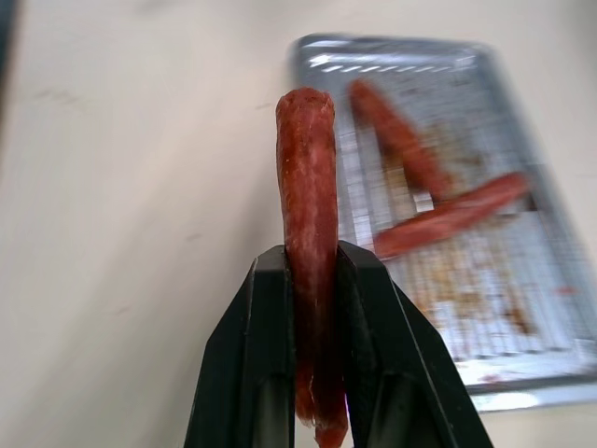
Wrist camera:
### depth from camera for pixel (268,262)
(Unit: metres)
0.082 m

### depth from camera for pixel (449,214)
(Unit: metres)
0.202 m

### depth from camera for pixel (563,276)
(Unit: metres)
0.203 m

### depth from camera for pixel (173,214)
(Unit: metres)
0.217 m

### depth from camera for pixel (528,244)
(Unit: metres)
0.210 m

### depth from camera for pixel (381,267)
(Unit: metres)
0.076 m

